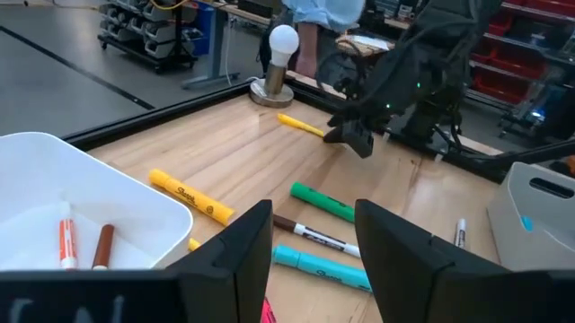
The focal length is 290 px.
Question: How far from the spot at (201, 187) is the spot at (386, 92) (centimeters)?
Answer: 26.9 centimeters

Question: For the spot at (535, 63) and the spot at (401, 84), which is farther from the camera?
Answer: the spot at (535, 63)

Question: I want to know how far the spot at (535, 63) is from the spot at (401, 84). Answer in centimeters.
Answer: 421.8 centimeters

